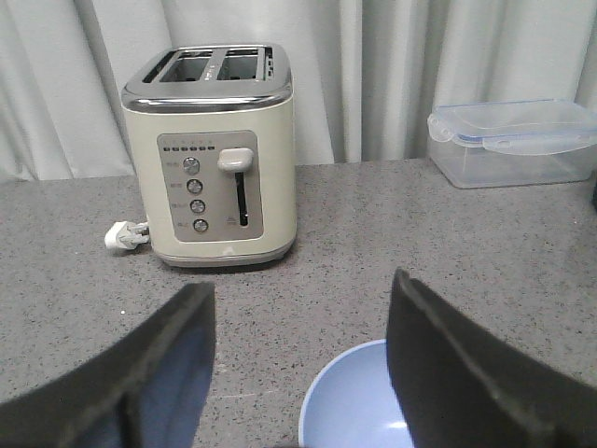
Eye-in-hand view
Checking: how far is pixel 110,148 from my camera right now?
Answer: approx. 651 millimetres
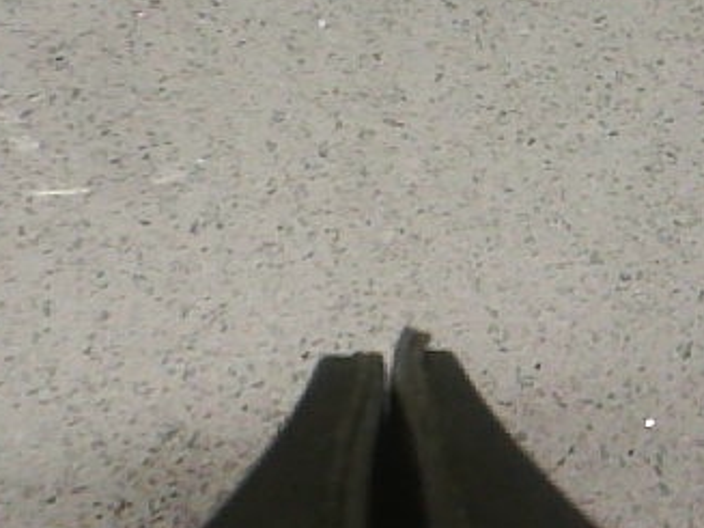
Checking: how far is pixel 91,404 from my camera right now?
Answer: approx. 278 millimetres
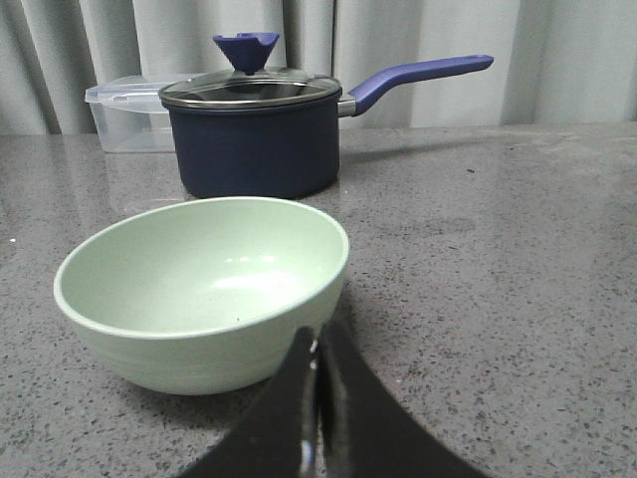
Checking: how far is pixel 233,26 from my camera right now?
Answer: approx. 639 millimetres
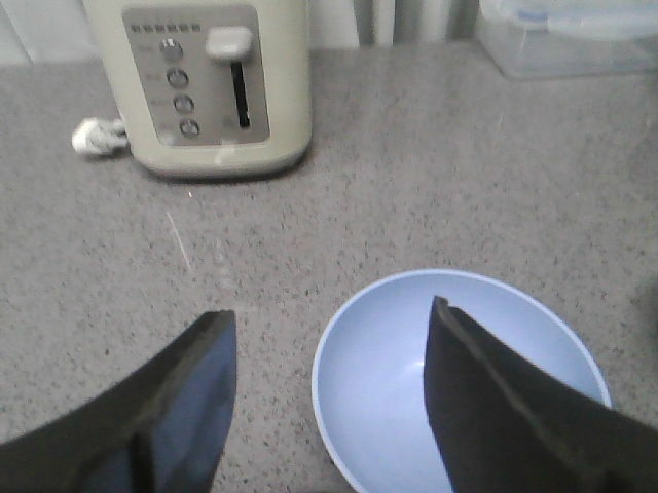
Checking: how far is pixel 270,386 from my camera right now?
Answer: approx. 293 millimetres
